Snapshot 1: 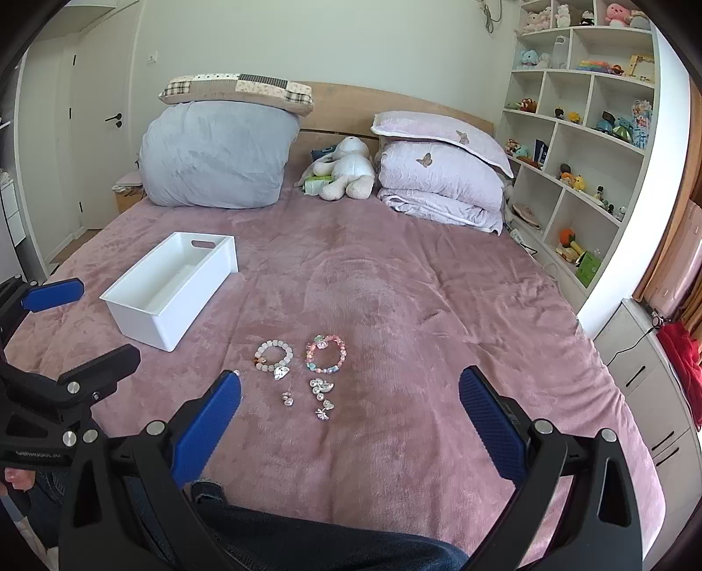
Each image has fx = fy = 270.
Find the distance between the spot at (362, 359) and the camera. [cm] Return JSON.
{"estimate_cm": 42.9}
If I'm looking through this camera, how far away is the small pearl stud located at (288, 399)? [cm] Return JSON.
{"estimate_cm": 36.9}
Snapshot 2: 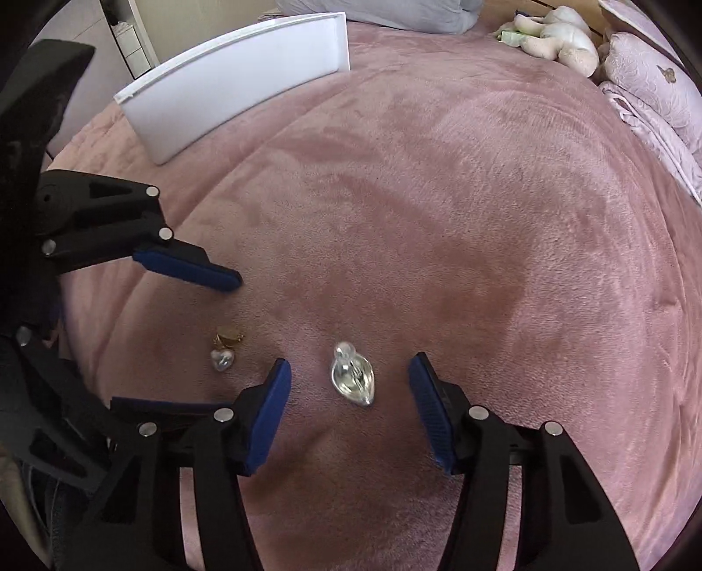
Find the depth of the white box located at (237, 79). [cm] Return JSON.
{"estimate_cm": 20.7}
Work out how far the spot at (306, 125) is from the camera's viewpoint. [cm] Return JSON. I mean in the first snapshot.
{"estimate_cm": 130.1}
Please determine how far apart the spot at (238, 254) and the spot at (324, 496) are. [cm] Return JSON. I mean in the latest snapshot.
{"estimate_cm": 13.0}
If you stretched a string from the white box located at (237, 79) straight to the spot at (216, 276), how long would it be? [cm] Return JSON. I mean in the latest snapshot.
{"estimate_cm": 24.7}
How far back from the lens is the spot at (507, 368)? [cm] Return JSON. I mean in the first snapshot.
{"estimate_cm": 48.9}
